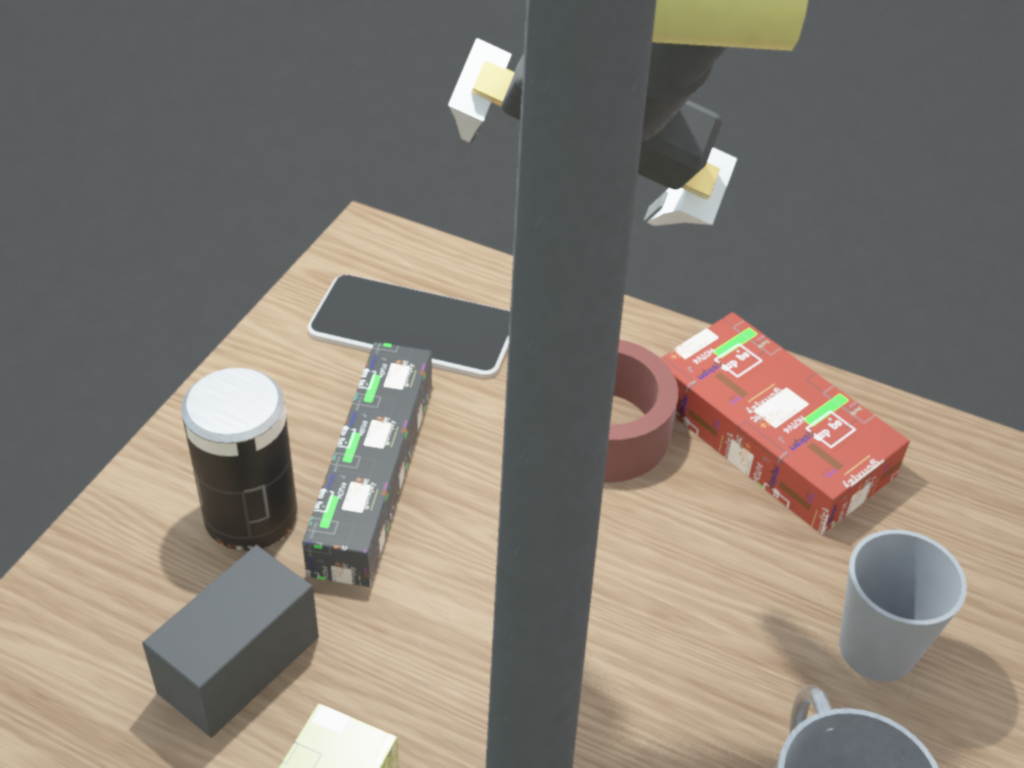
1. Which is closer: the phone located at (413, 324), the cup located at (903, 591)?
Checking the phone located at (413, 324) against the cup located at (903, 591), the one with less depth is the cup.
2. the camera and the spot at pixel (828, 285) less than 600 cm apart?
yes
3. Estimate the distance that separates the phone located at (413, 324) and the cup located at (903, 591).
The cup located at (903, 591) lies at a distance from the phone located at (413, 324) of about 43.5 cm.
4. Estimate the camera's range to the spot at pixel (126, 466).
The distance from the camera to the spot at pixel (126, 466) is 98.6 cm.
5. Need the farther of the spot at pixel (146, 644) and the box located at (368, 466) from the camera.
Between the spot at pixel (146, 644) and the box located at (368, 466), the object deeper in the scene is the box located at (368, 466).
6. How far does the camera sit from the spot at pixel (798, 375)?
The distance between the lens and the spot at pixel (798, 375) is 101.9 cm.
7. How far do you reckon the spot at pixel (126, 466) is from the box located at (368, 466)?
The 3D distance between the spot at pixel (126, 466) and the box located at (368, 466) comes to 18.7 cm.
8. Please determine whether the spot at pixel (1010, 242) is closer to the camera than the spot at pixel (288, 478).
no
